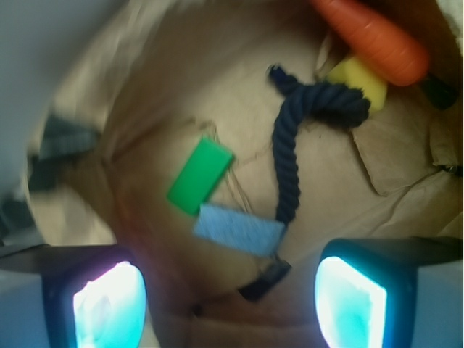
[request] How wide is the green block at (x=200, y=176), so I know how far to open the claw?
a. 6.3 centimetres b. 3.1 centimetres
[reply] b
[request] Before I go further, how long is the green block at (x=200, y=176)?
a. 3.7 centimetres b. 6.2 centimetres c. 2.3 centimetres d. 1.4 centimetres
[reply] b
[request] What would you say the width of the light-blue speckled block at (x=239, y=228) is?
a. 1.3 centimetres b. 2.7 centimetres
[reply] b
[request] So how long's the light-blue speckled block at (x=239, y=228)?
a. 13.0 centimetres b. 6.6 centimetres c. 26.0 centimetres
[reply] b
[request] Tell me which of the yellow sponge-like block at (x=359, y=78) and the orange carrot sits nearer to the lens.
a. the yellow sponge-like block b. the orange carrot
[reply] b
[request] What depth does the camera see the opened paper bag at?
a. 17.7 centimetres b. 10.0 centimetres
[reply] a
